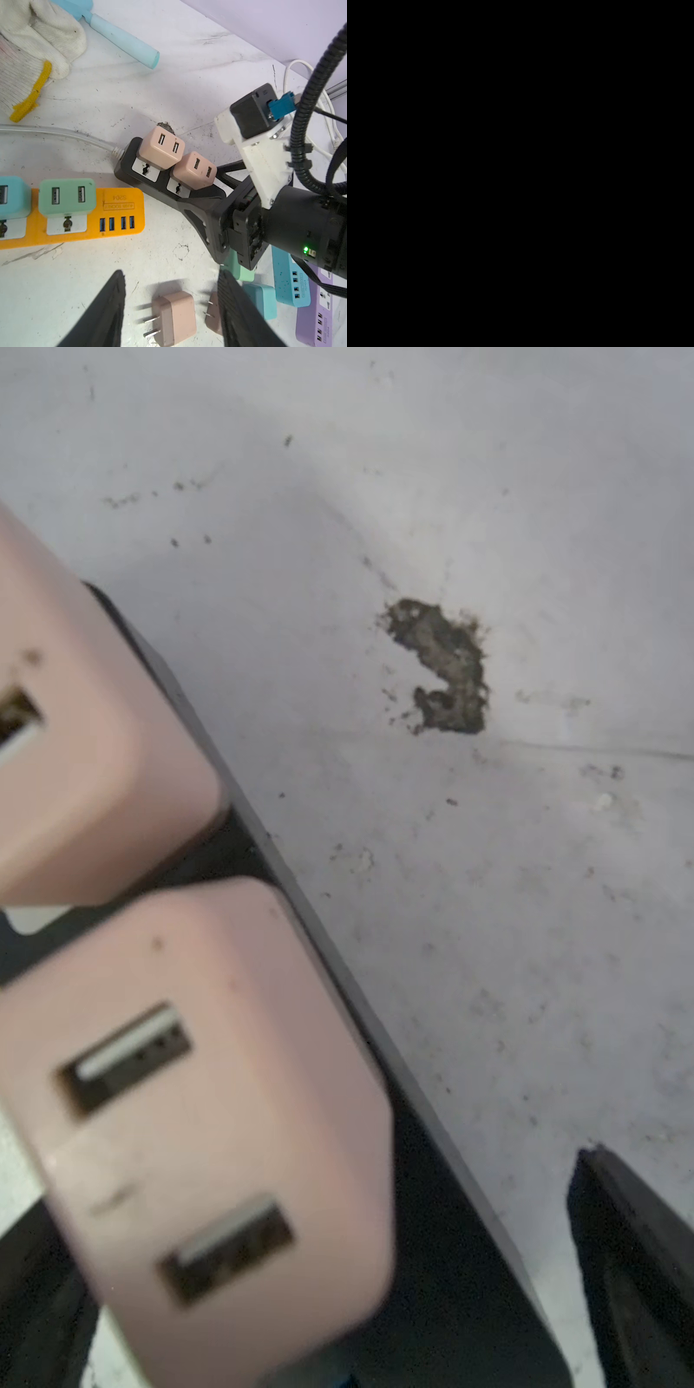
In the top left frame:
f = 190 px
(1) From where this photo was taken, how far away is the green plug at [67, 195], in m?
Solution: Maybe 0.155 metres.
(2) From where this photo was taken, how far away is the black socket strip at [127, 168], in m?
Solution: Maybe 0.226 metres.
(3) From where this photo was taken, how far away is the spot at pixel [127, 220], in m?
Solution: Maybe 0.218 metres.
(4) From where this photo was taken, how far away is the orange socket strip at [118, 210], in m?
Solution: Maybe 0.215 metres.
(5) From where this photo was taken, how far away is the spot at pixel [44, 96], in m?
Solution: Maybe 0.234 metres.
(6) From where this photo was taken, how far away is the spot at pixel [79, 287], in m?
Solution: Maybe 0.210 metres.
